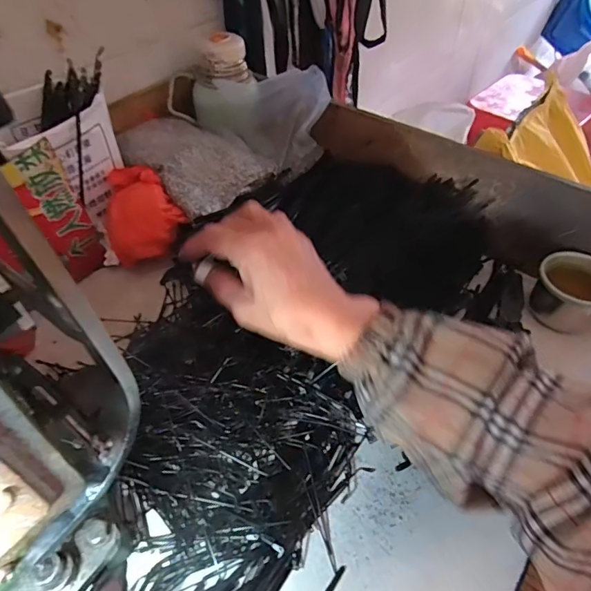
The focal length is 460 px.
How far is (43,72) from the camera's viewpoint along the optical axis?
19.30 inches

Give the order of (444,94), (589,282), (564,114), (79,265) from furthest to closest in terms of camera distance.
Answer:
(444,94) > (564,114) > (79,265) > (589,282)

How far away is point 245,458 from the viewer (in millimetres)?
359

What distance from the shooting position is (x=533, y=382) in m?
0.279

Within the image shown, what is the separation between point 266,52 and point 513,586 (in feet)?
2.243

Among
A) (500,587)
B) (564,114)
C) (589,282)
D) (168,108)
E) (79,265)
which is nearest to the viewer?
(500,587)

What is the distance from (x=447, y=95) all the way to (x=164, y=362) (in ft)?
4.605

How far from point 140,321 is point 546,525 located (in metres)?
0.380

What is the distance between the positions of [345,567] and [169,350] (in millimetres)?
238

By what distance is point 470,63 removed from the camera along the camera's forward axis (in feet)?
5.043

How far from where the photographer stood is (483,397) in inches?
10.39

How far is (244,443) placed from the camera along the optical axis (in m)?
0.365

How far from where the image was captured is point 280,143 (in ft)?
1.899

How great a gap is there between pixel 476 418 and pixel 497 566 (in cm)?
13.1

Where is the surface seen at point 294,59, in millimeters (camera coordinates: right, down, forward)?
(-2, -365, 714)

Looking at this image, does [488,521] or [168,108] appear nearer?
[488,521]

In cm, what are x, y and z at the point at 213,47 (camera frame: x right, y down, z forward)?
(-9.7, -29.5, 55.0)

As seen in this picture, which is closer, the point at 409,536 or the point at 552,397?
the point at 552,397

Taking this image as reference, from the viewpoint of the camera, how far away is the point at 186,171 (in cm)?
51.8

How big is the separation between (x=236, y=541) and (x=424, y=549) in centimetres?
13.4

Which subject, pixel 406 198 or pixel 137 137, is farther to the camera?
pixel 137 137

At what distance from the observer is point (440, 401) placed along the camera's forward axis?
276mm

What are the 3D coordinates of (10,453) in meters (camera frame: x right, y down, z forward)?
(-0.103, 0.057, 0.167)
